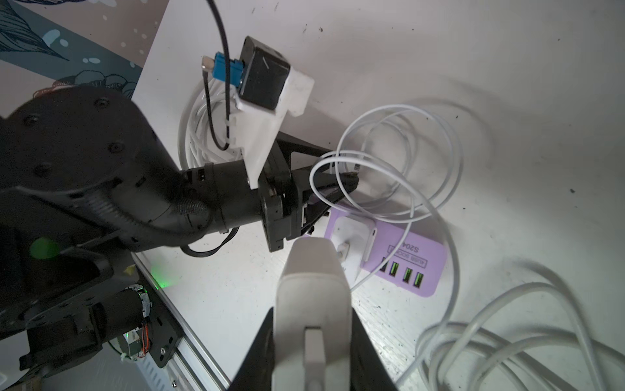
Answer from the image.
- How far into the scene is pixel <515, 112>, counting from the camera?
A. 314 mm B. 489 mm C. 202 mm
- C
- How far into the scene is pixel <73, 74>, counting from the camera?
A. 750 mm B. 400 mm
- B
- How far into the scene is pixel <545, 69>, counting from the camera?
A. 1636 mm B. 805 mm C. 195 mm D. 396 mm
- C
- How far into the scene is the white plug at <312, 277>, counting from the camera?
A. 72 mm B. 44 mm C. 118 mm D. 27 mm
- A
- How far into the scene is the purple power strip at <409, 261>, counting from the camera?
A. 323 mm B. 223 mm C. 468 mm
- B
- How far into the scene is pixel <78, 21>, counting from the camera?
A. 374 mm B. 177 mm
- A
